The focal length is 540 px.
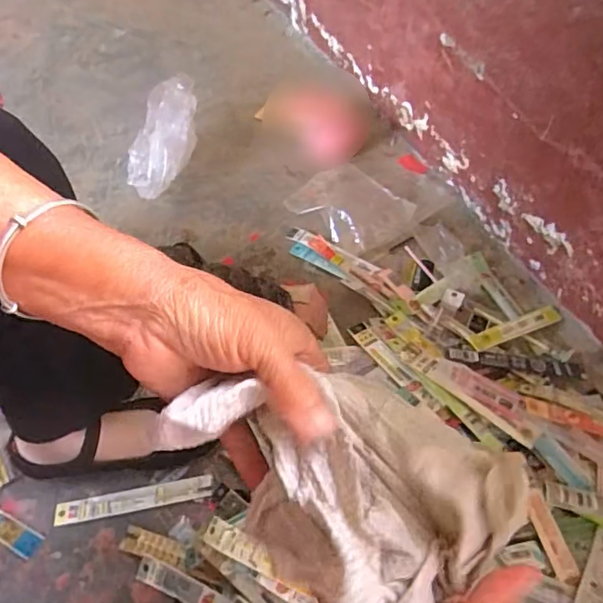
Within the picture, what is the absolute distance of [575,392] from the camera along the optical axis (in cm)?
65.7

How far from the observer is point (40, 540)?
59.8cm

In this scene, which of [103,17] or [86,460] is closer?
[86,460]

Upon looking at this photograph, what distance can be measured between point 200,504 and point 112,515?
99 millimetres

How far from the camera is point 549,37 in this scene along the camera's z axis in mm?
602

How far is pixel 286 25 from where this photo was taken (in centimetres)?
129.5

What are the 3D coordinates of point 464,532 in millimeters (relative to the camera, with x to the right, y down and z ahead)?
(66, 94, 220)

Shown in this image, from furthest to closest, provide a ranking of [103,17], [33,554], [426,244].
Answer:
[103,17], [426,244], [33,554]

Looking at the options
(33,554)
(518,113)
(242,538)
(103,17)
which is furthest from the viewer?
(103,17)

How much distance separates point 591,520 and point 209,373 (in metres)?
0.481

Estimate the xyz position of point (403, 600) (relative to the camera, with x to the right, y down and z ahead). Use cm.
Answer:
(4.1, 12.0, 21.8)

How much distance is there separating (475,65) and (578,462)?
515 millimetres

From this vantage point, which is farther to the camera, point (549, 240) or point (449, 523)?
point (549, 240)

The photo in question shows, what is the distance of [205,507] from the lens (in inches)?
23.68

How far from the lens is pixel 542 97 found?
0.639 m

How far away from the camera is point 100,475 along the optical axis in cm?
63.4

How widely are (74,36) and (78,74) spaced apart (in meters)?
0.178

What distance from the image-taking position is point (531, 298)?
765 mm

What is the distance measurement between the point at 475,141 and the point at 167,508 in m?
0.642

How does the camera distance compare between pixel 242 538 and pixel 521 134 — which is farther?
pixel 521 134

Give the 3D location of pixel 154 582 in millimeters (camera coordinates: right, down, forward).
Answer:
(-151, 289, 558)

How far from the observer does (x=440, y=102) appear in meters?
0.842

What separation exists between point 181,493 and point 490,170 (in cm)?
60.4
